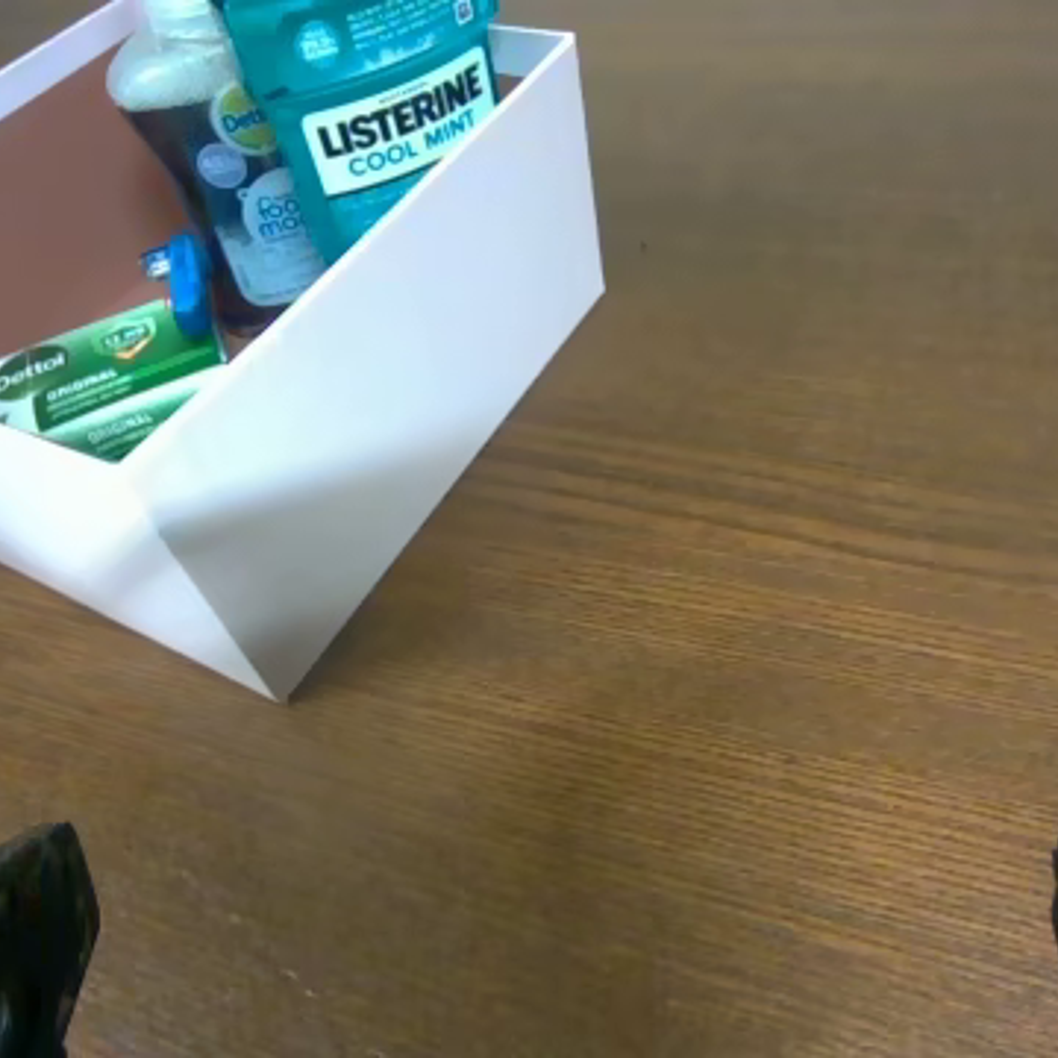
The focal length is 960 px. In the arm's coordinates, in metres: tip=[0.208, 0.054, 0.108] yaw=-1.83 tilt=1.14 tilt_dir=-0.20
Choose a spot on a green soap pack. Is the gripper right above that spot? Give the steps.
Green soap pack: pixel (92, 386)
Spot straight below the gripper: below the image
Offset right in the image ~ -0.165 m
Offset up in the image ~ 0.199 m
Image right, in the arm's axes = (cos(yaw), sin(yaw)) = (cos(-1.83), sin(-1.83)) = (-0.256, -0.967)
Image up, in the arm's axes = (-sin(yaw), cos(yaw)) = (0.967, -0.256)
Move = offset right * image right + offset up * image up = -0.165 * (-0.256, -0.967) + 0.199 * (0.967, -0.256) = (0.235, 0.109) m
New position = tip + move = (0.208, 0.054) + (0.235, 0.109) = (0.443, 0.163) m
Length of the move = sqrt(0.235**2 + 0.109**2) = 0.259 m
Lined up (within 0.02 m)? 0.259 >= 0.02, so no
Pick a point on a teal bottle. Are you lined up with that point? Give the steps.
Teal bottle: pixel (365, 72)
Spot straight below the gripper: below the image
Offset right in the image ~ -0.054 m
Offset up in the image ~ 0.223 m
Image right, in the arm's axes = (cos(yaw), sin(yaw)) = (cos(-1.83), sin(-1.83)) = (-0.256, -0.967)
Image up, in the arm's axes = (-sin(yaw), cos(yaw)) = (0.967, -0.256)
Move = offset right * image right + offset up * image up = -0.054 * (-0.256, -0.967) + 0.223 * (0.967, -0.256) = (0.229, -0.005) m
New position = tip + move = (0.208, 0.054) + (0.229, -0.005) = (0.437, 0.049) m
Length of the move = sqrt(0.229**2 + (-0.005)**2) = 0.229 m
Lined up (within 0.02 m)? 0.229 >= 0.02, so no
